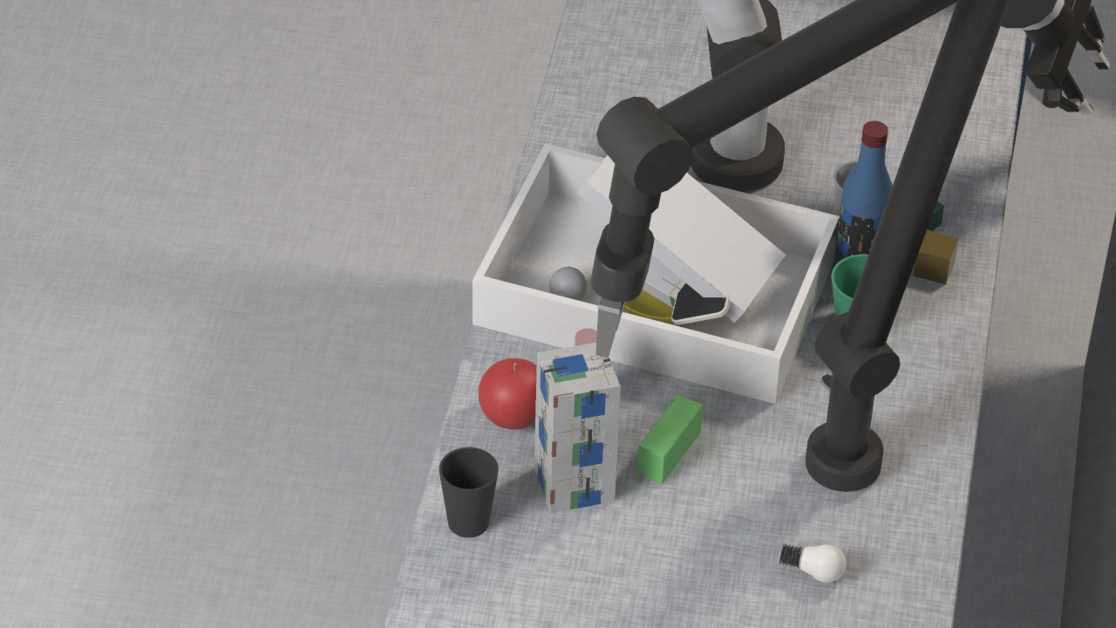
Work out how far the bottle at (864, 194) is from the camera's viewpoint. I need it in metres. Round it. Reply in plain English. The z-distance from the camera to the bottle at (864, 194) is 3.7 meters.
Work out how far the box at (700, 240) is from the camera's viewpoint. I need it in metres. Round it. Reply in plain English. The z-distance from the camera to the box at (700, 240) is 3.7 meters.
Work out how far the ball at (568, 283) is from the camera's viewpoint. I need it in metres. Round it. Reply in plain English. The z-distance from the camera to the ball at (568, 283) is 3.8 meters.
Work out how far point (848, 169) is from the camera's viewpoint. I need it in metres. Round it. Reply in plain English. The z-distance from the camera to point (848, 169) is 3.9 meters.
